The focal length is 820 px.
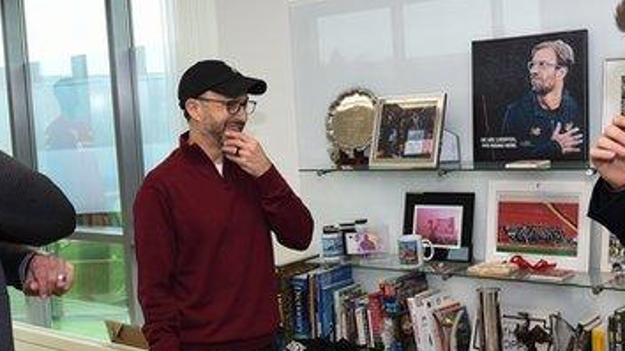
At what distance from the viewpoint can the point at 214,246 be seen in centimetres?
255

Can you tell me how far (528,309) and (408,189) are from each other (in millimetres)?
661

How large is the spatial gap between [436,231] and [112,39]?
253cm

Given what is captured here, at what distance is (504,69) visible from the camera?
2.93 m

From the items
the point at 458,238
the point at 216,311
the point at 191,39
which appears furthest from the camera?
the point at 191,39

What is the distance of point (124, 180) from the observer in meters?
4.89

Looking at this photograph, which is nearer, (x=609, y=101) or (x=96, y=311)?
(x=609, y=101)

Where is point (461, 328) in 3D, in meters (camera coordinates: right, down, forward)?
(0.56, 0.58, 3.07)

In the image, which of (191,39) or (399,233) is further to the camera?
(191,39)

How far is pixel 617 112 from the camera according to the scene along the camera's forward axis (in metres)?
2.68

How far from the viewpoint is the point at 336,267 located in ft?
11.1

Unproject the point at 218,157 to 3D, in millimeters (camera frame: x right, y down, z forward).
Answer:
(-309, -57, 2675)

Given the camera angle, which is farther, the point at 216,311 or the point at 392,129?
the point at 392,129

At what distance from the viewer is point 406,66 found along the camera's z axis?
324cm

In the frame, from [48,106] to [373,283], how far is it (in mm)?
3010

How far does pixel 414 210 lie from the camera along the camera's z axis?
3271mm

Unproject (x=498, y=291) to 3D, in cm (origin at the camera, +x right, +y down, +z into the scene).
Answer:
(67, 42, 297)

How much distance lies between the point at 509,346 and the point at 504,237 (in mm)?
398

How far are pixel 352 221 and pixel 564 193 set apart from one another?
95cm

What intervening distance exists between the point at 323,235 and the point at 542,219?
3.05ft

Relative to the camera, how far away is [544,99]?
2830 millimetres

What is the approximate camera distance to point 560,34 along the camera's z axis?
2797 millimetres

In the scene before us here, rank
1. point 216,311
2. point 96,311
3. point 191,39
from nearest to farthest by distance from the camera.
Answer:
point 216,311, point 191,39, point 96,311
